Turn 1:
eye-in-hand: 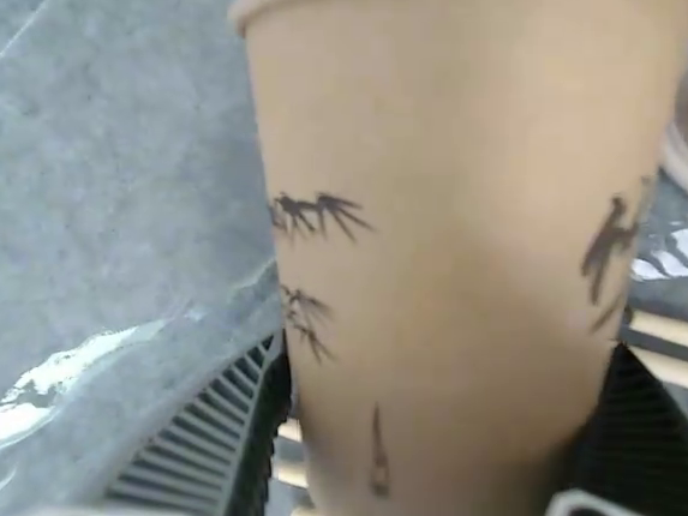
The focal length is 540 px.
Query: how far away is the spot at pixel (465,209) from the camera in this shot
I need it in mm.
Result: 73
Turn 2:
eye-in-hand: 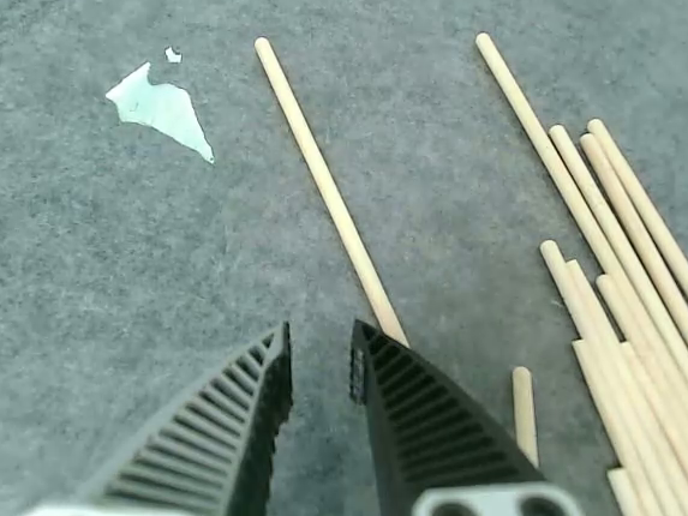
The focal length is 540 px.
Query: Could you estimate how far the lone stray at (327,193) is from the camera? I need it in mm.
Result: 184
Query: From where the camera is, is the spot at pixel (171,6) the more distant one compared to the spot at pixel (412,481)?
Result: yes
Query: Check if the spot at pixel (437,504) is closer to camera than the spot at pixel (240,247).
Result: yes
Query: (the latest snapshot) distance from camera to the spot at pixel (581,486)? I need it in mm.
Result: 168
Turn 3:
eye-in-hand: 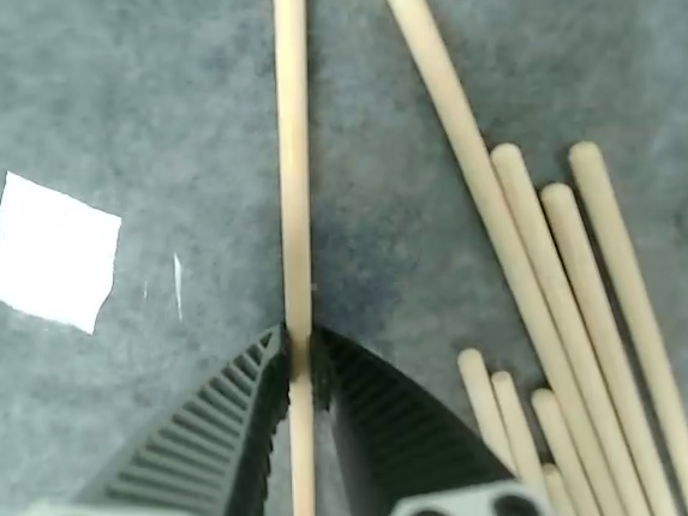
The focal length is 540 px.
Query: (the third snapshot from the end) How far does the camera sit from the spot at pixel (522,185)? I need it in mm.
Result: 71
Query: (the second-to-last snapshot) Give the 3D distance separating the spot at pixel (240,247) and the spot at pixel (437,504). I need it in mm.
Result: 116
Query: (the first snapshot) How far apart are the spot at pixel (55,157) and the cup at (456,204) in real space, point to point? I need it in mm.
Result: 131
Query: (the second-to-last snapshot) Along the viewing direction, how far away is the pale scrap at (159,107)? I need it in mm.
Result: 187
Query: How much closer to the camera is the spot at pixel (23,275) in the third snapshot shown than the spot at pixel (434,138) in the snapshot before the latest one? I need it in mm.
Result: 93
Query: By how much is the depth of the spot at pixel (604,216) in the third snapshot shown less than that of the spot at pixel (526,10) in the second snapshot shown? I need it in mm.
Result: 122
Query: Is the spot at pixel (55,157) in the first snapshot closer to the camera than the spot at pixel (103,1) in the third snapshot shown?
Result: no
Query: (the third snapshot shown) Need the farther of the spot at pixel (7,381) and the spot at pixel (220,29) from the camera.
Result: spot at pixel (7,381)
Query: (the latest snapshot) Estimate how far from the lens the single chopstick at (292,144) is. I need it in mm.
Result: 100
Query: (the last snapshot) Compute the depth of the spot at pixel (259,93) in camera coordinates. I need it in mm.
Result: 100
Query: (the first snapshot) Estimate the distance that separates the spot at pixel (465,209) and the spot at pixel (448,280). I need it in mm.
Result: 11
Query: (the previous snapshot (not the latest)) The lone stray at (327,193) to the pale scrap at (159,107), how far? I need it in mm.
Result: 66
